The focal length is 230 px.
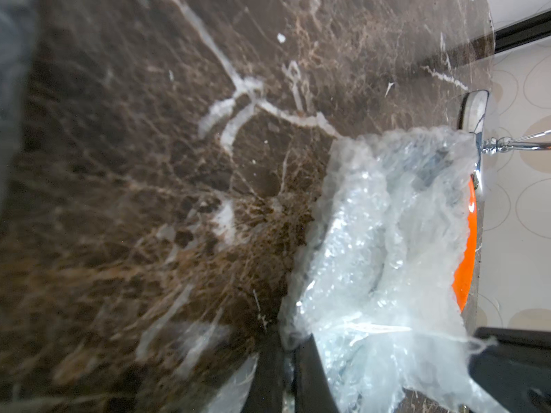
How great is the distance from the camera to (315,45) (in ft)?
0.371

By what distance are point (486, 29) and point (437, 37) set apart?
10.36 inches

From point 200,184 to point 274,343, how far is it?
0.058 m

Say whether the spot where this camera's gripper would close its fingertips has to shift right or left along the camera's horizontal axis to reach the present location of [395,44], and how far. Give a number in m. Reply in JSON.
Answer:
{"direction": "right", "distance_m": 0.084}

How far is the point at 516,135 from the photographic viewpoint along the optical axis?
0.442m

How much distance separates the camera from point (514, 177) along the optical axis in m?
0.440

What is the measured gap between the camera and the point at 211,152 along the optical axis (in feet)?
0.271

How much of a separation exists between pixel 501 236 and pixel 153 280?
2.036ft

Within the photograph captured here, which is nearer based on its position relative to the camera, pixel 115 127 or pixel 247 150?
pixel 115 127

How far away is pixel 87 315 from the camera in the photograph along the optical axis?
0.063m

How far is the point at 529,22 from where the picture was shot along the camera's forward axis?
418mm

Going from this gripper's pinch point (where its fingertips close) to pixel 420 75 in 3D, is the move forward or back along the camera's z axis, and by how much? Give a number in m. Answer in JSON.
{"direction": "forward", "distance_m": 0.104}

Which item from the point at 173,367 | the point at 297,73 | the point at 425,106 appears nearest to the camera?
the point at 173,367

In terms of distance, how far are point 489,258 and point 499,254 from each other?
2.0 centimetres

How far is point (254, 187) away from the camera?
0.094m

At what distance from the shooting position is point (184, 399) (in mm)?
80

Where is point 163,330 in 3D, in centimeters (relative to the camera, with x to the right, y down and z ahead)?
(-3.5, 3.7, 7.5)

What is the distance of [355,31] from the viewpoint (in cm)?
13.4

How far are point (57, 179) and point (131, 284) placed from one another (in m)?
0.032

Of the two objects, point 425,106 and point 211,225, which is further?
point 425,106

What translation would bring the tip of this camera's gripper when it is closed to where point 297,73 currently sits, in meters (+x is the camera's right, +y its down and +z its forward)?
(0.006, -0.108, 0.011)

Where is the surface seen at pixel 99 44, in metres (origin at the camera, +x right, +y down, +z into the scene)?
(-0.046, -0.040, 0.062)

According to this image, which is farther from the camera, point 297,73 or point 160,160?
point 297,73

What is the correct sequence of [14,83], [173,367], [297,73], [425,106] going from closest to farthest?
1. [14,83]
2. [173,367]
3. [297,73]
4. [425,106]

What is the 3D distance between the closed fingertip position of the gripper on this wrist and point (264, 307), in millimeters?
14

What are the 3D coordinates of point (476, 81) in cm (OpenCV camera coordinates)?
(30.4, -17.7, 33.6)

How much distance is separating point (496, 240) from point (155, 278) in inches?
24.38
